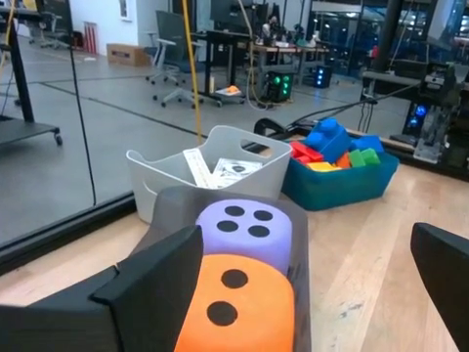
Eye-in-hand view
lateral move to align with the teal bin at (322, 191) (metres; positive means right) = +0.054
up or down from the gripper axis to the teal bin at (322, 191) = down
